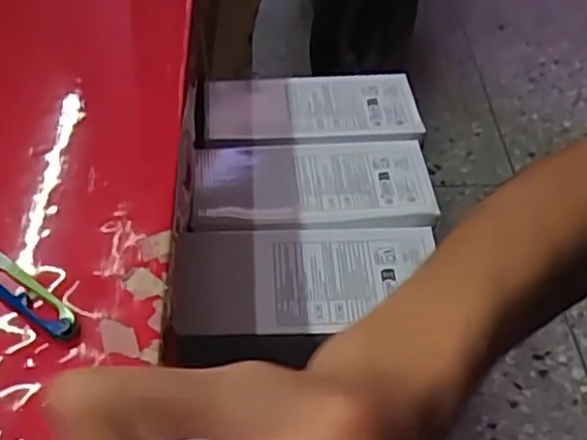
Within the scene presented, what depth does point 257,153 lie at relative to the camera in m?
0.73

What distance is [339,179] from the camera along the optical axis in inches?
27.81

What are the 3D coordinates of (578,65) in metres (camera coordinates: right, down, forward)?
(0.624, -0.339, 1.503)

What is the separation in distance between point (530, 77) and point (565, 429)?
2.598 feet

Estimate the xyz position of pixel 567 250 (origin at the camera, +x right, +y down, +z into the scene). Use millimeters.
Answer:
(131, 15, 326)

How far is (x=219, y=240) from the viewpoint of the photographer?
0.66m

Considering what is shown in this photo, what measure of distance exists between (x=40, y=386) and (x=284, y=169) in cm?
44.5

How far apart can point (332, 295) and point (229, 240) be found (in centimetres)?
11.9

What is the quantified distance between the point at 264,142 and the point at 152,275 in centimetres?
35.9

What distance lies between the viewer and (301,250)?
0.64 metres

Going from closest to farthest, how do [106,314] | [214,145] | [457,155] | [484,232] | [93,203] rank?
[484,232], [106,314], [93,203], [214,145], [457,155]

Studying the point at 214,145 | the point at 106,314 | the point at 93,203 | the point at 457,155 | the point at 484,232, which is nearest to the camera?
the point at 484,232

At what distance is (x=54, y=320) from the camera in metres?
0.36

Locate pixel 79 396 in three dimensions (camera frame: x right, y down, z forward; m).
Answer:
(-0.047, 0.039, 0.142)

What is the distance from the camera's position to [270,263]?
2.072 ft

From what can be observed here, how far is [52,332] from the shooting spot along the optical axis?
1.162ft

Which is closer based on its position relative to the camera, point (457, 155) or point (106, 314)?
point (106, 314)

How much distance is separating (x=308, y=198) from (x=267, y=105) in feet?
0.53

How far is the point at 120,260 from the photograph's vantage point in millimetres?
399

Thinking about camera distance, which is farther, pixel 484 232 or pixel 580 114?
pixel 580 114

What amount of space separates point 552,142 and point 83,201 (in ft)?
4.03

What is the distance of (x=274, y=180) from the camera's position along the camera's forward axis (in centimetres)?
74.7
